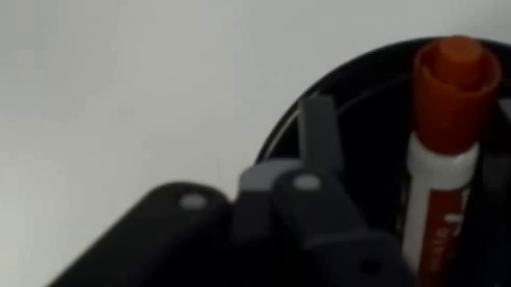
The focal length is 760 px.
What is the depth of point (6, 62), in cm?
27.9
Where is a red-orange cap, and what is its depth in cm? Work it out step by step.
Position in the image: (458, 70)
Endpoints: (413, 95), (494, 95)
Apparent size = 494 - 413 = 81 px
Physical size: about 1.8 cm
Depth = focal length * physical size / apparent size = 760 * 1.8 / 81 = 16.9 cm
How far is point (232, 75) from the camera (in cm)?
27.8
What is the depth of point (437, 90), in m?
0.169
